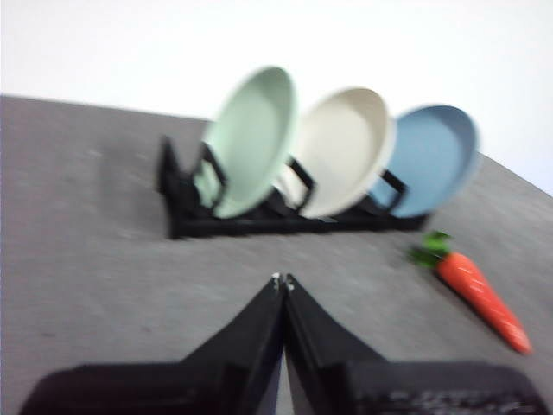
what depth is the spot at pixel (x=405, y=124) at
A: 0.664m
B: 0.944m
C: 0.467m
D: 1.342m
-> A
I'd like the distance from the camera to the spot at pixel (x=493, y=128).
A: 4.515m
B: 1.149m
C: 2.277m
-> B
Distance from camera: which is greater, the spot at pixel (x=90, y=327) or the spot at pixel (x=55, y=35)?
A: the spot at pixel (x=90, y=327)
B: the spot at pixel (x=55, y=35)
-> B
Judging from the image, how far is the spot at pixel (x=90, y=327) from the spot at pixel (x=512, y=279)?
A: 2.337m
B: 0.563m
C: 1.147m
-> B
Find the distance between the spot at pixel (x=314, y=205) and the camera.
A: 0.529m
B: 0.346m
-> A
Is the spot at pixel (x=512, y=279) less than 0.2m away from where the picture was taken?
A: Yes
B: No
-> B
